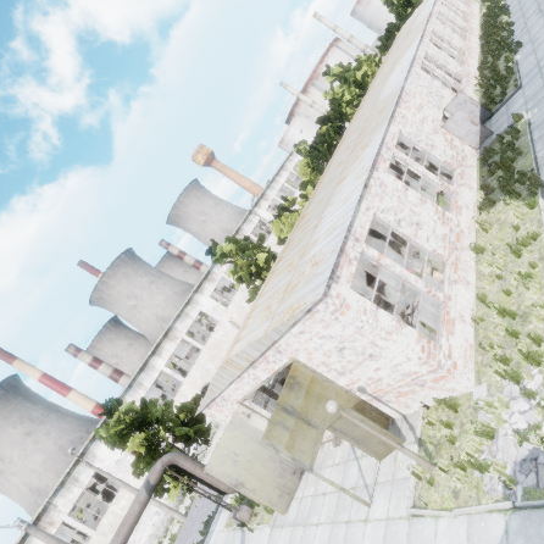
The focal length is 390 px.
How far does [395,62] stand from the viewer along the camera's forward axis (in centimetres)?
2758

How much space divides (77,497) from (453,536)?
34.2 metres

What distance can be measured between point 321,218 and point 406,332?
6.45 metres

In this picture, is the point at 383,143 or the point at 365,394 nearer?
the point at 365,394

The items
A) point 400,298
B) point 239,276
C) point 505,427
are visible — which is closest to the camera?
point 505,427

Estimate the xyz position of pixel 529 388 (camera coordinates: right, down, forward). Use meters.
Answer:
(5.77, 2.57, 8.76)

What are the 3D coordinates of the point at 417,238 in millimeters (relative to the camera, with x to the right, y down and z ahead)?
(5075, -1200, 13315)

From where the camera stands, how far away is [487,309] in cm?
1201

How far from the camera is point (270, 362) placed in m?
14.0

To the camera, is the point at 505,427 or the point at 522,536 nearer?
the point at 522,536

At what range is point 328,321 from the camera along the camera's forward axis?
36.2ft

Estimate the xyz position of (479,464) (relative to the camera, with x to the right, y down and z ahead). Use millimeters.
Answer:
(4656, 4241, 8918)

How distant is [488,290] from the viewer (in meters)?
12.4

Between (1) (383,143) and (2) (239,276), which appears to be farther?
(2) (239,276)

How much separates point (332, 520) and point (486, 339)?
26.3 ft

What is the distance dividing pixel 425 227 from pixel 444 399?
5953mm

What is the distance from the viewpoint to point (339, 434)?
492 inches

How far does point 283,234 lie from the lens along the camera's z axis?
35130mm

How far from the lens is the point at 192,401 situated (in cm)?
2249

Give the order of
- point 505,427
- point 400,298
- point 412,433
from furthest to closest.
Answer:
point 400,298 → point 412,433 → point 505,427

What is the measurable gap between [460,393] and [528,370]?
85.1 inches

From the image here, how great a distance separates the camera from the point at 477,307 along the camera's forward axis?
12.5 meters

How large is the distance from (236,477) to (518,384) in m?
11.8
